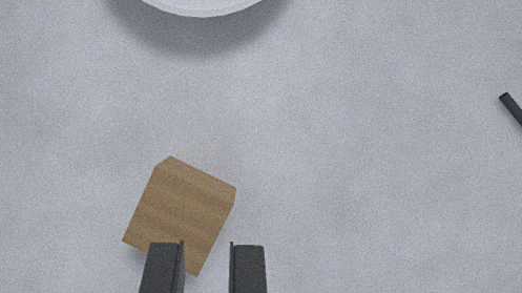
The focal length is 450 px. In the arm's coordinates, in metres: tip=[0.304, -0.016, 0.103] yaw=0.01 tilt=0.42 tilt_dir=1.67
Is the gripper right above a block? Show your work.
Block: at (181, 211)
Where the gripper would land: (227, 181)
Offset right in the picture: about -0.021 m
Offset up in the picture: about -0.008 m
Picture right, in the arm's axes = (cos(yaw), sin(yaw)) = (cos(0.01), sin(0.01)) = (1.000, 0.010)
Picture up, in the arm's axes = (-sin(yaw), cos(yaw)) = (-0.010, 1.000)
Move = offset right * picture right + offset up * picture up = -0.021 * (1.000, 0.010) + (-0.008) * (-0.010, 1.000) = (-0.021, -0.008) m
Target = tip + move = (0.304, -0.016) + (-0.021, -0.008) = (0.283, -0.024) m
Length of the move = sqrt((-0.021)^2 + (-0.008)^2) = 0.022 m
Lined up (within 0.02 m)? 0.022 >= 0.02, so no
